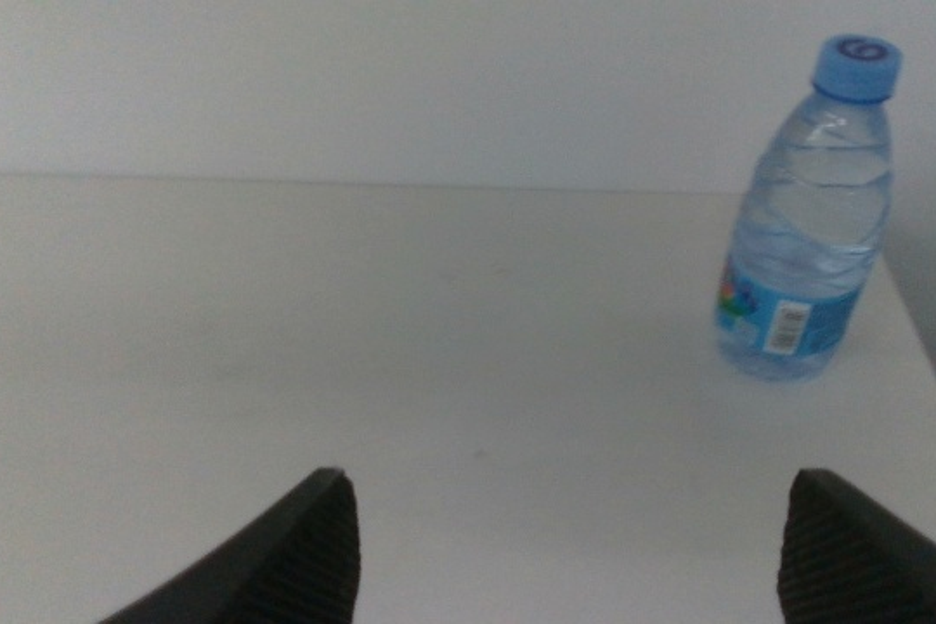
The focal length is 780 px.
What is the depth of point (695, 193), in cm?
53.2
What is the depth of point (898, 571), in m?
0.086
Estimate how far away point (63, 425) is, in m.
0.371
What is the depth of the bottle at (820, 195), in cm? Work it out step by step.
Actual size ≈ 16.7 cm
Edges: (760, 377), (873, 38)
Size in pixels = √((873 − 760)² + (377 − 38)²) = 357 px
Distance = focal length × actual size / size in pixels = 780 × 16.7 / 357 = 36.5 cm
